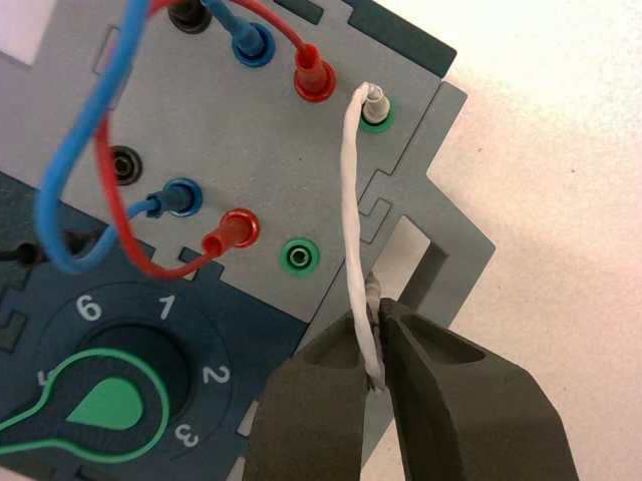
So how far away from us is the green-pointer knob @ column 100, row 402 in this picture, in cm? Its depth is about 14.5cm.
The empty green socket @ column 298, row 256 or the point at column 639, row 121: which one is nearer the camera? the empty green socket @ column 298, row 256
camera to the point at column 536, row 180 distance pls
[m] I'd say 0.229m.
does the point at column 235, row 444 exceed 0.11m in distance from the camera yep
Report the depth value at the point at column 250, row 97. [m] It's 0.146m away.
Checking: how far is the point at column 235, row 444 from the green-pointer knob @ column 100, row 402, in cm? 5.3cm
